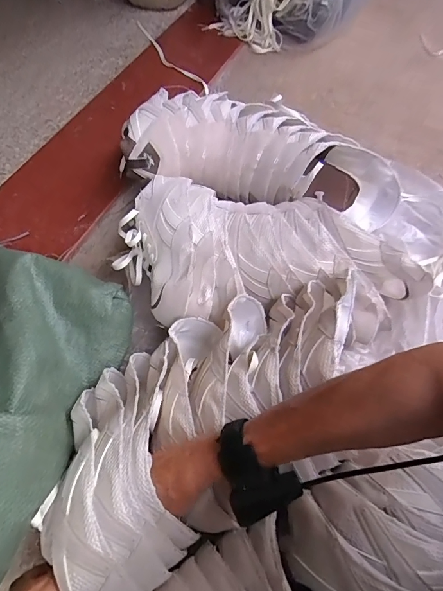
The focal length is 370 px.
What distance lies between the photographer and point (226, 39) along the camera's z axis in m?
0.924

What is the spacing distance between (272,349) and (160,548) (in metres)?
0.229

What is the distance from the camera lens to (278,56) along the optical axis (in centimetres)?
93.2

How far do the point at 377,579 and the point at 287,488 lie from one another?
0.352 feet

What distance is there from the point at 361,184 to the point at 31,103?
0.712 metres

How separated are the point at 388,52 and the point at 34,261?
1171mm

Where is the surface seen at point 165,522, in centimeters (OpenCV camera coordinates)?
(-5.5, 21.8, 36.3)

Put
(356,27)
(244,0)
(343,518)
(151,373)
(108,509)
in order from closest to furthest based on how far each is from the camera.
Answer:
(108,509) < (343,518) < (151,373) < (244,0) < (356,27)

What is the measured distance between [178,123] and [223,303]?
0.297 meters

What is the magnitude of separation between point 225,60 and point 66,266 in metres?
0.679

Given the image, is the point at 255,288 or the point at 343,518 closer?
the point at 343,518

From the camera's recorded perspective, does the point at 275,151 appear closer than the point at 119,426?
No

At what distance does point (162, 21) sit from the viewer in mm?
949

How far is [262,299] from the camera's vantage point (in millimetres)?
542

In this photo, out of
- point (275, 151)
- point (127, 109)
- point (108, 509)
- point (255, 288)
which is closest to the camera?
point (108, 509)

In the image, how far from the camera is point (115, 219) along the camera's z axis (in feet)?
2.119

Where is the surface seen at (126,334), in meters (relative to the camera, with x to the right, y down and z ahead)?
(-0.134, 0.054, 0.517)

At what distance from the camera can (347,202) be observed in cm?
71.1

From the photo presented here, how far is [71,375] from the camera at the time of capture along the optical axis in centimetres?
48.9

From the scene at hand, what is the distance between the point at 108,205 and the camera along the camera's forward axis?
0.655 metres

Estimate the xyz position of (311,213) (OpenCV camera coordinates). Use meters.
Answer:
(0.126, -0.117, 0.543)

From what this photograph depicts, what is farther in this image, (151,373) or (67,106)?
(67,106)

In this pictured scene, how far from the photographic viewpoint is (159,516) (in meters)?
0.359
